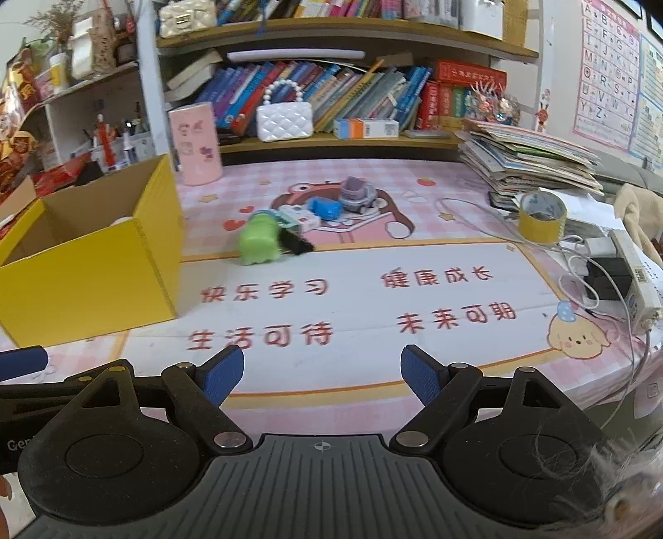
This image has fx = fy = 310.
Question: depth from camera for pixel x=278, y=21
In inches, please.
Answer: around 18.7 in

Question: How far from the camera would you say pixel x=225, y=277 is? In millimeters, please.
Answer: around 341 mm

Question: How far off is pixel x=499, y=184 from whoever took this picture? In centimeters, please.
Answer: around 50.3 cm

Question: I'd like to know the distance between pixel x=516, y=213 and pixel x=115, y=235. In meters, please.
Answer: around 0.567 m

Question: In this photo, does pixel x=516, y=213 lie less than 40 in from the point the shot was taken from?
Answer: yes

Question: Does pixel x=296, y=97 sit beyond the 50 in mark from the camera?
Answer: no

